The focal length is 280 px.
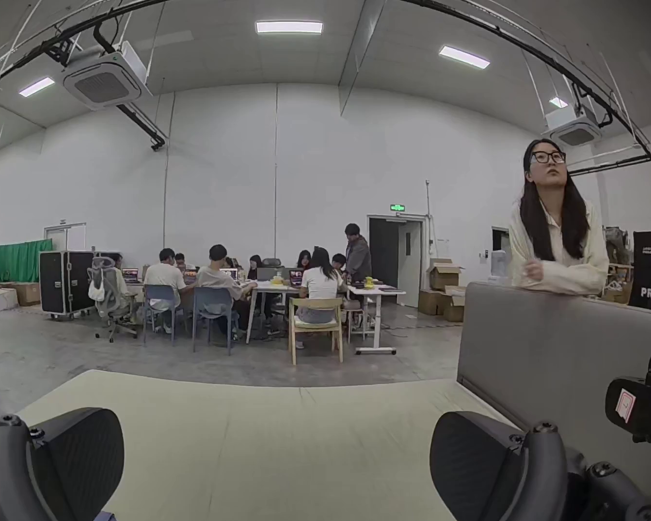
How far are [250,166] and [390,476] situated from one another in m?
6.133

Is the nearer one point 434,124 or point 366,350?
point 366,350

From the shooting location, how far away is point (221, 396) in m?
1.039

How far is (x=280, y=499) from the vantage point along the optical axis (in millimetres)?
509

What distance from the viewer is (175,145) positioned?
550.1 cm

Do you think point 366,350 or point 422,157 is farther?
point 422,157

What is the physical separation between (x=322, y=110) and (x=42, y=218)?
321.57 inches

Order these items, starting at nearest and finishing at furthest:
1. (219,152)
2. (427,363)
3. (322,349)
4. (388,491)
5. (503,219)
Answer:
(388,491)
(427,363)
(322,349)
(219,152)
(503,219)

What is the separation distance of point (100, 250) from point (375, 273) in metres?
7.102

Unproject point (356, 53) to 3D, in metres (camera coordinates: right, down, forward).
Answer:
(0.756, -3.989, 4.379)

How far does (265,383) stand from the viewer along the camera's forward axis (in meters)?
2.241

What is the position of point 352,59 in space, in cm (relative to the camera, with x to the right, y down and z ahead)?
(70.6, -411.7, 474.4)

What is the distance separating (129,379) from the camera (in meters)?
1.042

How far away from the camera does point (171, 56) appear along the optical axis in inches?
163.03

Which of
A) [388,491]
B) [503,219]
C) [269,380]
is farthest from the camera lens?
[503,219]

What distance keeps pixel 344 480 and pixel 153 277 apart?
3243 millimetres

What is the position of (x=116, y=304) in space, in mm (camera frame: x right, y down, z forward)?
(-2686, 543, 2827)

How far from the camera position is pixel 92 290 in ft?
8.612

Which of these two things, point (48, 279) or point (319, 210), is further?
point (319, 210)

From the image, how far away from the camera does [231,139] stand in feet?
18.763

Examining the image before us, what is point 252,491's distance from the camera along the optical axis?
52.4cm

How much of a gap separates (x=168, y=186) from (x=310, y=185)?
3.261 m

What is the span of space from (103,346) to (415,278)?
658.1cm
